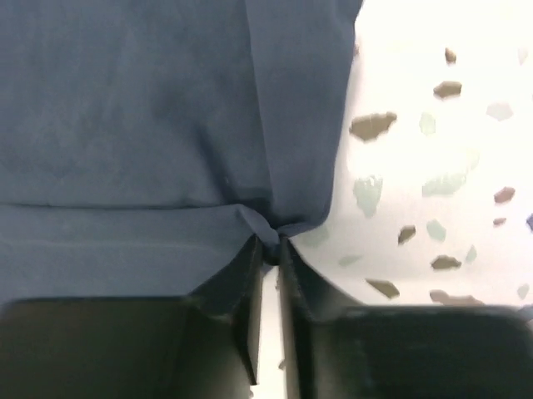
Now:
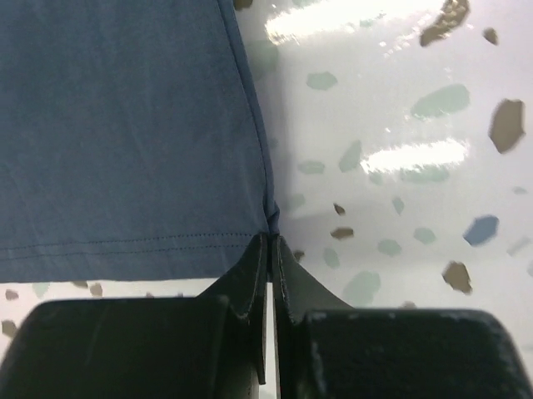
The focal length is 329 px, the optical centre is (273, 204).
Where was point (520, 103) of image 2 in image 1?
out of view
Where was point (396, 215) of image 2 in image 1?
[518, 67]
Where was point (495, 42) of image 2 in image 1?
out of view
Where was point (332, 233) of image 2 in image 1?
[436, 90]
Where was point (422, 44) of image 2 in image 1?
out of view
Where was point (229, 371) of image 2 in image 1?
on the gripper
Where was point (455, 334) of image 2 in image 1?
on the gripper
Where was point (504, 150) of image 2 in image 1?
out of view
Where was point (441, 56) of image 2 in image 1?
out of view
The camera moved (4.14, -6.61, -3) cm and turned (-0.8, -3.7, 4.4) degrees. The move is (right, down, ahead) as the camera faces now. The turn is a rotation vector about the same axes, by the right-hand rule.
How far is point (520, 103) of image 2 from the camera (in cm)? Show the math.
Same point in image 1: out of view, so can't triangulate
Depth ≈ 12.2 cm
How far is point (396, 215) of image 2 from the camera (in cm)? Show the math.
Same point in image 1: (518, 67)
Lens distortion: small
With the camera's turn undone = (518, 67) rotated by (0.8, 3.7, -4.4) degrees = (542, 34)
Parallax in y = 34 − 215 = -181 px
Pixels from centre = 34 − 204 = -170 px
Depth = (focal length × move down − pixels from centre × move ahead) ÷ parallax = (329 × (-6.61) − (-170) × (-3)) ÷ (-181) = (-2174.69 − 510) ÷ (-181) = -2684.69 ÷ (-181) = 14.8 cm
